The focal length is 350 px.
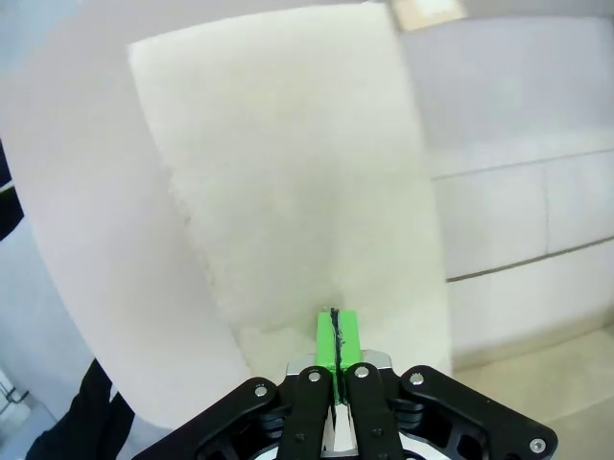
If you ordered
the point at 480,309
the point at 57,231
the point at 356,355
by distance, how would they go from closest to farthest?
the point at 356,355 < the point at 480,309 < the point at 57,231

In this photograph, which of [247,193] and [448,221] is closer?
[247,193]

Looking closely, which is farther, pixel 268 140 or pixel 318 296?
pixel 318 296

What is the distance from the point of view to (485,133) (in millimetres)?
252

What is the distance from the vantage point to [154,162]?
310mm

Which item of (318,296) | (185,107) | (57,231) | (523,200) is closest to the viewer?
(185,107)

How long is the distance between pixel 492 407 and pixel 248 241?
0.136 m

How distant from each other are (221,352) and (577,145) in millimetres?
436

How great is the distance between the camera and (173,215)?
0.328m

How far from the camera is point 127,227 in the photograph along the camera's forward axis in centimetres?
34.3

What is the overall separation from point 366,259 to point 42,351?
282.1 cm

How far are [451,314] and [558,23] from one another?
11.72 inches

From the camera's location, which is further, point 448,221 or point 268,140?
point 448,221

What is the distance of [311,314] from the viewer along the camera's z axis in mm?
190

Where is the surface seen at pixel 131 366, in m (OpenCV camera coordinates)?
(-0.249, 0.192, 0.433)

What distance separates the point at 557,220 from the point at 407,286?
200mm

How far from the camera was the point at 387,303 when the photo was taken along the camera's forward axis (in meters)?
0.191

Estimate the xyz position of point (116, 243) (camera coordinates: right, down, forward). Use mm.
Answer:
(-213, 11, 354)

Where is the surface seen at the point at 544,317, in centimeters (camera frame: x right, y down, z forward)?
(25.6, 9.0, 30.2)

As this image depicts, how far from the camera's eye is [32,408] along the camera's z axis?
2346 millimetres

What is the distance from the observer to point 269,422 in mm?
95

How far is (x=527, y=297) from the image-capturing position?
0.297 metres

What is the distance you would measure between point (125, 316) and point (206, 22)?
0.353 m
